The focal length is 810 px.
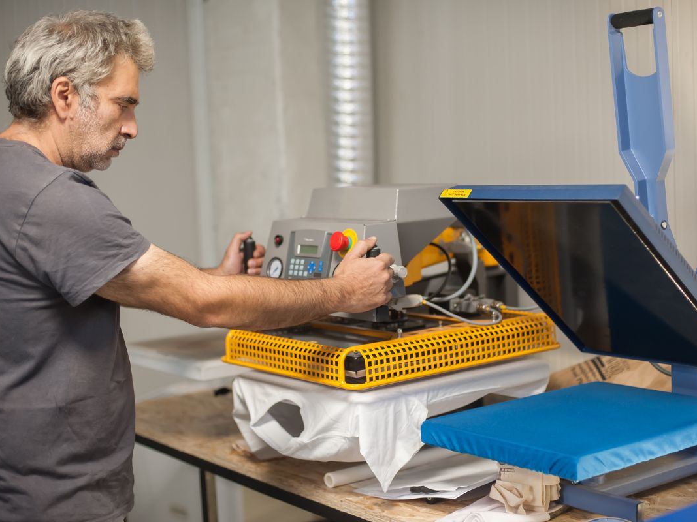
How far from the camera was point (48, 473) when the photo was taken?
140 centimetres

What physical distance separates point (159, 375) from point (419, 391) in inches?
79.9

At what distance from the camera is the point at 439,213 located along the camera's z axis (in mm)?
1704

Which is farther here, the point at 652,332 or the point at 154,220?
the point at 154,220

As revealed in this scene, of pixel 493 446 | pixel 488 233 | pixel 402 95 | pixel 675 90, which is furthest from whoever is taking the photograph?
pixel 402 95

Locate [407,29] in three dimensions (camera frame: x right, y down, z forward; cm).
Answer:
(21, -80, 279)

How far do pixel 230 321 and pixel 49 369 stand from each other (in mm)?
323

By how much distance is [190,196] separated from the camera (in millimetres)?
3429

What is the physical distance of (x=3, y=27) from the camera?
304cm

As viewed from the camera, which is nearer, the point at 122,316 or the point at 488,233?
the point at 488,233

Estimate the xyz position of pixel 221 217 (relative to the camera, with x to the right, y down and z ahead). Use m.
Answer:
(-0.50, -0.17, 3.22)

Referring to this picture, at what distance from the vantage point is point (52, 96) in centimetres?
143

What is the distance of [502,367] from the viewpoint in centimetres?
174

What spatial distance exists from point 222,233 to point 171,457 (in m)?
1.33

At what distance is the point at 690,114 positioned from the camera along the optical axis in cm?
197

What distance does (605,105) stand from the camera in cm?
218

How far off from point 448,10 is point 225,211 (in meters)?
1.17

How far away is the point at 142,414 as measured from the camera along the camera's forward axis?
2247mm

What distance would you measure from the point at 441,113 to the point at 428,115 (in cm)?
7

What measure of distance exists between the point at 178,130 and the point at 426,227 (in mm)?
1959

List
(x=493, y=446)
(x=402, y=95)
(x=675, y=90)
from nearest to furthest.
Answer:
(x=493, y=446), (x=675, y=90), (x=402, y=95)

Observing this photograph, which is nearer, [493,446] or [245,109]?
[493,446]

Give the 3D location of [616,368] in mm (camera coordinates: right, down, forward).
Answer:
(648, 259, 1945)
